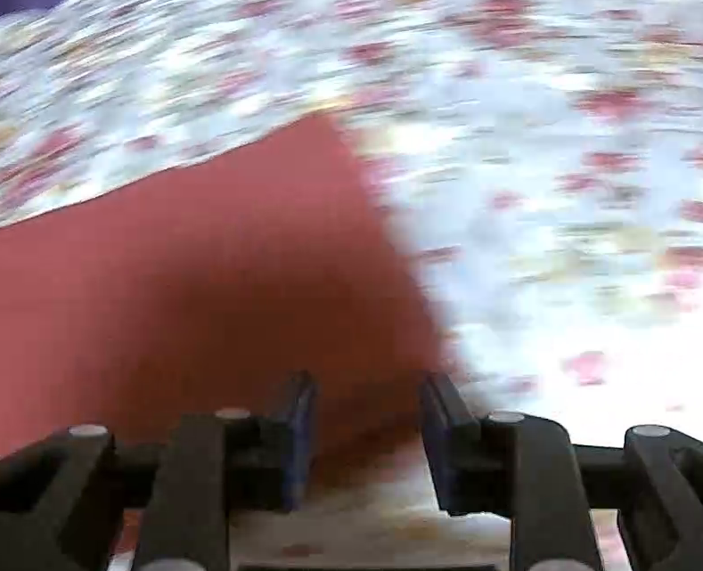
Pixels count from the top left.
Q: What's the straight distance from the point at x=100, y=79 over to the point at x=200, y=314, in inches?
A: 7.1 inches
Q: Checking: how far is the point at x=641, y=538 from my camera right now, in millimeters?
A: 74 millimeters
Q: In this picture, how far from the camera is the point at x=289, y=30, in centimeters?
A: 30.9 centimeters
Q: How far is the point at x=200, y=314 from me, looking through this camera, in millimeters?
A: 206 millimeters
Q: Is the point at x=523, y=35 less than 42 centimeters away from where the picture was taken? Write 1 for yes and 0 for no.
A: 1
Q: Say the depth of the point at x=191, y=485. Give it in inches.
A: 3.0 inches
